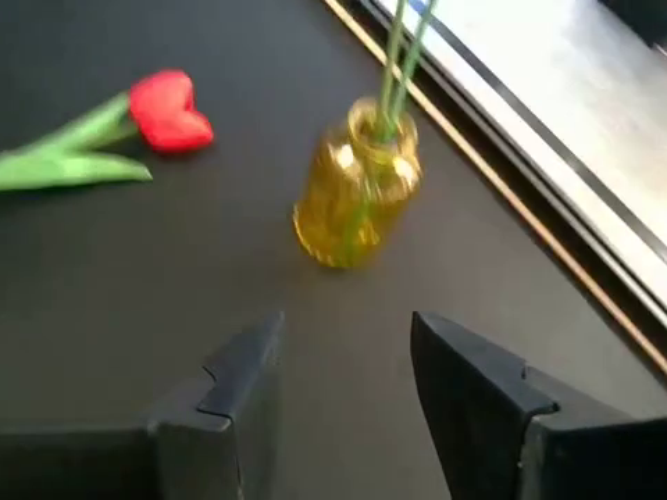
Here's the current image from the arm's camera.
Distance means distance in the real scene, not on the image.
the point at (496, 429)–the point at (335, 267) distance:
22.3 centimeters
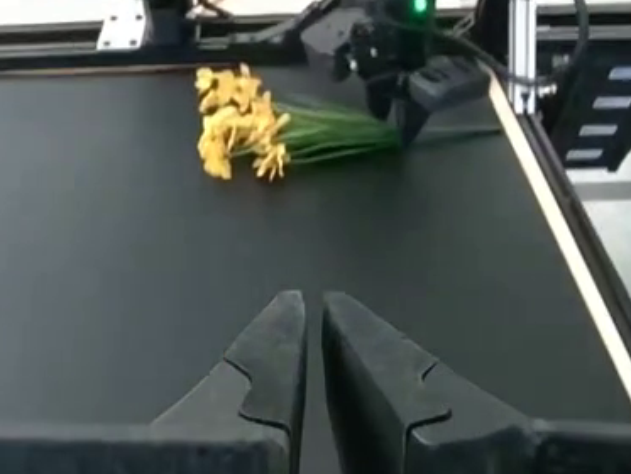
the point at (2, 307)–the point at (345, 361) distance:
41.2 centimeters
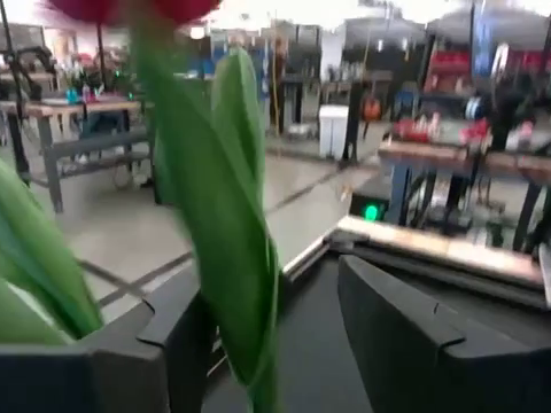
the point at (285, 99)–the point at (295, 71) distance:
39.4 centimeters
